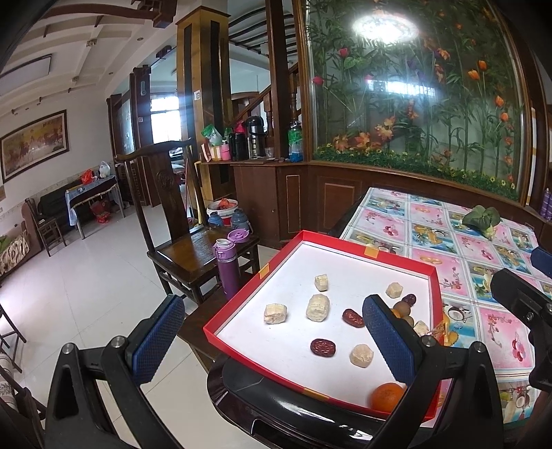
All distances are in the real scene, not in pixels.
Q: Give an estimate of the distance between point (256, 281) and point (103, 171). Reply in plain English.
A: distance from point (256, 281) to point (103, 171) is roughly 363.5 cm
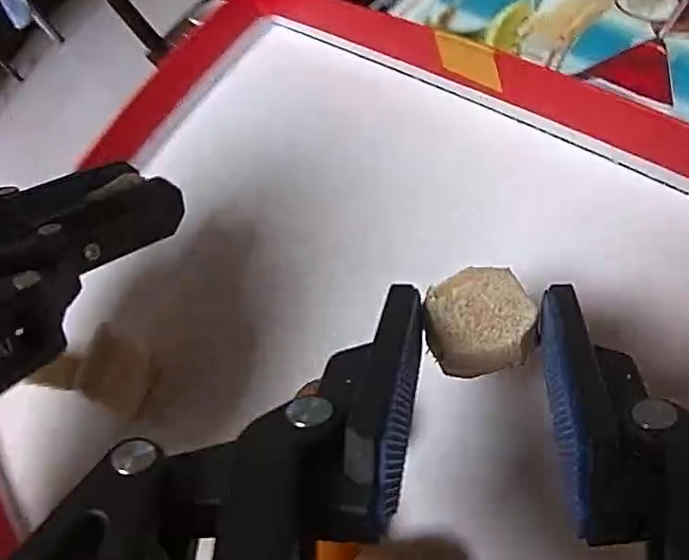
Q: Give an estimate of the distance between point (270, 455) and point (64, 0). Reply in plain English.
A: distance from point (270, 455) to point (64, 0) is roughly 433.3 cm
